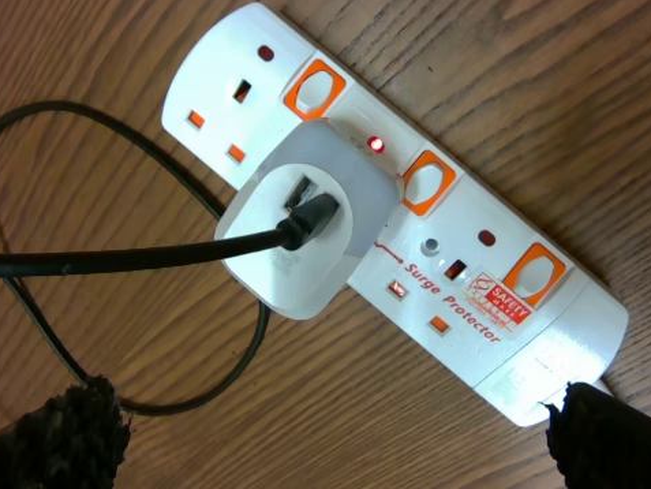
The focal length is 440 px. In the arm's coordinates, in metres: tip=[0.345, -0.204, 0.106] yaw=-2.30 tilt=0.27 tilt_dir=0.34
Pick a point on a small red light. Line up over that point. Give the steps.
Small red light: pixel (381, 145)
Going straight down, the gripper lands at: (400, 265)
Gap right in the image ≈ -0.010 m
Gap up in the image ≈ 0.046 m
Image right, in the arm's axes = (cos(yaw), sin(yaw)) = (cos(-2.30), sin(-2.30)) = (-0.666, -0.746)
Image up, in the arm's axes = (-sin(yaw), cos(yaw)) = (0.746, -0.666)
Move = gap right × image right + gap up × image up = -0.010 × (-0.666, -0.746) + 0.046 × (0.746, -0.666) = (0.041, -0.023) m
Goal = tip + move = (0.345, -0.204) + (0.041, -0.023) = (0.386, -0.227) m
Distance to move = √(0.041² + (-0.023)²) = 0.047 m
Lined up already (within 0.02 m)? 0.047 ≥ 0.02, so no
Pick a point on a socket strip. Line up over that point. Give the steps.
Socket strip: pixel (466, 276)
Going straight down, the gripper lands at: (400, 265)
Gap right in the image ≈ 0.025 m
Gap up in the image ≈ -0.003 m
Image right, in the arm's axes = (cos(yaw), sin(yaw)) = (cos(-2.30), sin(-2.30)) = (-0.666, -0.746)
Image up, in the arm's axes = (-sin(yaw), cos(yaw)) = (0.746, -0.666)
Move = gap right × image right + gap up × image up = 0.025 × (-0.666, -0.746) + (-0.003) × (0.746, -0.666) = (-0.019, -0.017) m
Goal = tip + move = (0.345, -0.204) + (-0.019, -0.017) = (0.326, -0.221) m
Distance to move = √((-0.019)² + (-0.017)²) = 0.025 m
Lined up already (within 0.02 m)? 0.025 ≥ 0.02, so no
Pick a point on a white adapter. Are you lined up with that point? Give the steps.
White adapter: pixel (314, 165)
Going straight down, the gripper lands at: (400, 265)
Gap right in the image ≈ -0.025 m
Gap up in the image ≈ 0.042 m
Image right, in the arm's axes = (cos(yaw), sin(yaw)) = (cos(-2.30), sin(-2.30)) = (-0.666, -0.746)
Image up, in the arm's axes = (-sin(yaw), cos(yaw)) = (0.746, -0.666)
Move = gap right × image right + gap up × image up = -0.025 × (-0.666, -0.746) + 0.042 × (0.746, -0.666) = (0.048, -0.009) m
Goal = tip + move = (0.345, -0.204) + (0.048, -0.009) = (0.393, -0.213) m
Distance to move = √(0.048² + (-0.009)²) = 0.049 m
Lined up (within 0.02 m)? 0.049 ≥ 0.02, so no
